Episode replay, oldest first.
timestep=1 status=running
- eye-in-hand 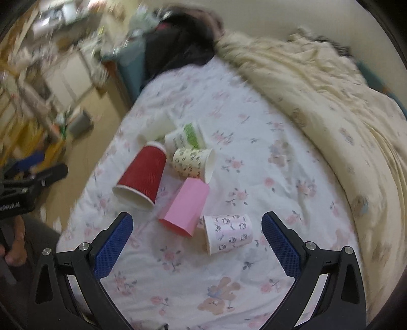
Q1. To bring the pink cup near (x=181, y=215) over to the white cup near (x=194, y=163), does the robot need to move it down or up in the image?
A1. up

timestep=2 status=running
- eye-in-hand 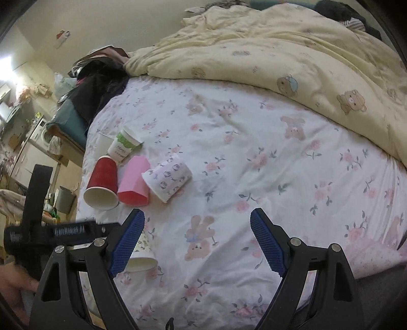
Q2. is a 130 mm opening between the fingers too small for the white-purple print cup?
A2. No.

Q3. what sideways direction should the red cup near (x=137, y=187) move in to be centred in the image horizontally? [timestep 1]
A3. right

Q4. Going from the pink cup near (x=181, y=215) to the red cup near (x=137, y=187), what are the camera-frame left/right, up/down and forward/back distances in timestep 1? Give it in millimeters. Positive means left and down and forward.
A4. 76, -42, 10

